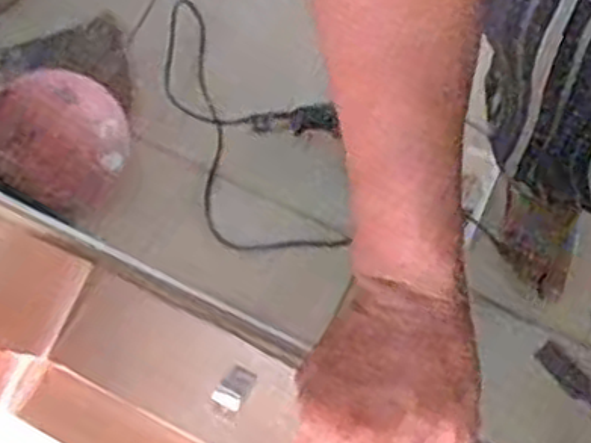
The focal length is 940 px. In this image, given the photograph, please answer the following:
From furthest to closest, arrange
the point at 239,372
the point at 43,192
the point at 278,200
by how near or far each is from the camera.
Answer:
the point at 278,200 → the point at 43,192 → the point at 239,372

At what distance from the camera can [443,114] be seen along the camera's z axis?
44.8cm

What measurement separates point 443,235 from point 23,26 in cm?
129.3

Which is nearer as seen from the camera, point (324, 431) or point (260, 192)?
point (324, 431)

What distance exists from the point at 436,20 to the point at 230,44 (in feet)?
3.642

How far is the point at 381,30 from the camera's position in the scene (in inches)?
17.15

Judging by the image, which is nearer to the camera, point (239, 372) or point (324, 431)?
point (324, 431)

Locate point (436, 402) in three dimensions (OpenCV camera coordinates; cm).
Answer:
(6.7, 8.7, 45.1)

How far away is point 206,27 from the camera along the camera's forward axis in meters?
1.526

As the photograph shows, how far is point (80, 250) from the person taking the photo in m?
0.563

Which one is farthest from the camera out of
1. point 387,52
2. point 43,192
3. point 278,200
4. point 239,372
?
point 278,200

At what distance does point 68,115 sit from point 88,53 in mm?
221

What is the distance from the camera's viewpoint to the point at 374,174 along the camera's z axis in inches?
18.05

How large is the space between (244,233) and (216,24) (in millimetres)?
340

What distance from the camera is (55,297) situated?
55.4cm

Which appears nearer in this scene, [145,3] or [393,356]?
[393,356]

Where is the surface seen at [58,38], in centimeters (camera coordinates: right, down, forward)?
(-38.0, -30.0, 159.5)

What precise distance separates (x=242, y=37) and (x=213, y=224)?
1.001 ft

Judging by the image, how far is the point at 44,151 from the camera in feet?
4.476

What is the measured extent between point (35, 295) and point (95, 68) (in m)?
1.066

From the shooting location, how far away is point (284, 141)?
149.8cm

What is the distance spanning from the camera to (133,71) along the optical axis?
5.002 feet

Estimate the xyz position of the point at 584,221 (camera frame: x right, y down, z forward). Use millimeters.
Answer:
(419, 1, 1329)
